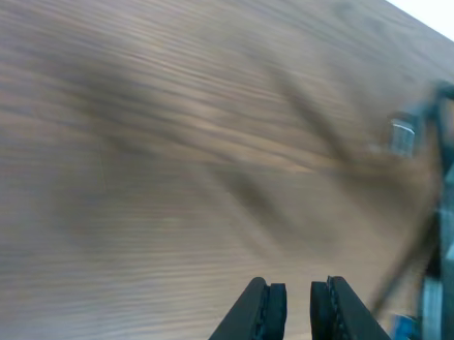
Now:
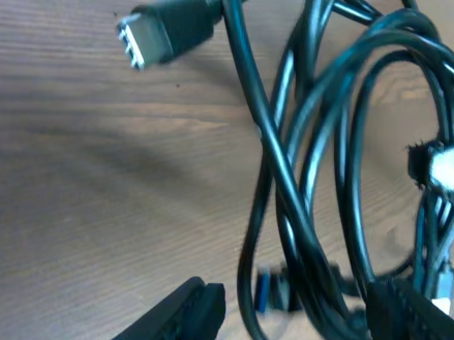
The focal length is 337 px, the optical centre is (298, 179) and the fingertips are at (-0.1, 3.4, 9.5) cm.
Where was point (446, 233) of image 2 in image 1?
out of view
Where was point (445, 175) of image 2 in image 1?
out of view
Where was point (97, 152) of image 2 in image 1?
[212, 168]
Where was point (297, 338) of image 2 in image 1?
out of view
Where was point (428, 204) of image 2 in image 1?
out of view
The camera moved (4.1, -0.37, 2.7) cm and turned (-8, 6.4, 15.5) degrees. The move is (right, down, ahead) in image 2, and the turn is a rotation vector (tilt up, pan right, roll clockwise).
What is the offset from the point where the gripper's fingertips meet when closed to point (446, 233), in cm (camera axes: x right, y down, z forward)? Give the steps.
Same point in image 1: out of view, so can't triangulate
Depth by eye ≈ 16.6 cm
Right of the camera = (x − centre x) × depth / focal length = (446 − 298) × 16.6 / 337 = 7.3 cm
Down from the camera = (y − centre y) × depth / focal length = (233 − 179) × 16.6 / 337 = 2.7 cm
Offset = (right, down, depth) − fingertips = (7.3, 2.7, 16.6) − (-0.1, 3.4, 9.5) = (7.4, -0.7, 7.1) cm
Between the fingers? no
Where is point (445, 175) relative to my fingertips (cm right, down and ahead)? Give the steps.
Same point in image 1: out of view, so can't triangulate
Depth by eye ≈ 15.2 cm
Right of the camera = (x − centre x) × depth / focal length = (445 − 298) × 15.2 / 337 = 6.6 cm
Down from the camera = (y − centre y) × depth / focal length = (175 − 179) × 15.2 / 337 = -0.2 cm
Offset = (right, down, depth) − fingertips = (6.6, -0.2, 15.2) − (-0.1, 3.4, 9.5) = (6.7, -3.6, 5.7) cm
Between the fingers? no
